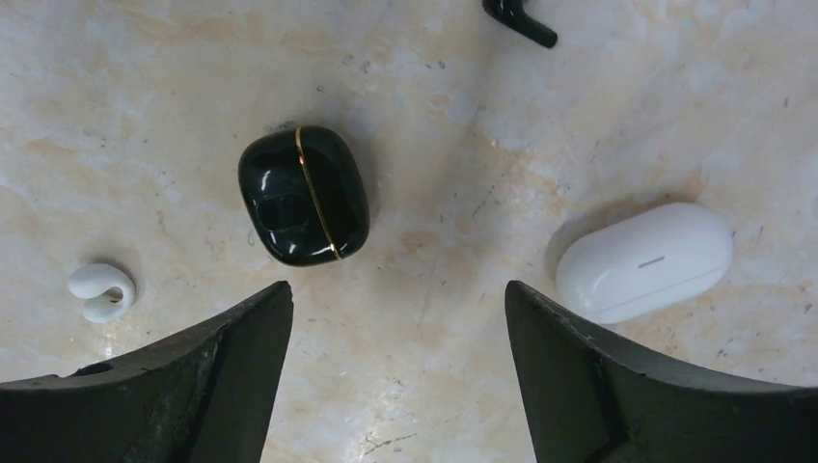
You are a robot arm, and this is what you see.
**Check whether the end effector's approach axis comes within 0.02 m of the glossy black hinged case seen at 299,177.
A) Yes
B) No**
B

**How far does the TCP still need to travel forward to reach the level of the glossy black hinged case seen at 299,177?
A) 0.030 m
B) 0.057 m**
A

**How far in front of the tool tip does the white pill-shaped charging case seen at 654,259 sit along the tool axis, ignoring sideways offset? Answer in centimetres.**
1.3 cm

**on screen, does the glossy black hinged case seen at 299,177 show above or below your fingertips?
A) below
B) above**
B

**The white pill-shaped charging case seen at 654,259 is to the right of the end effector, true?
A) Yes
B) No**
A

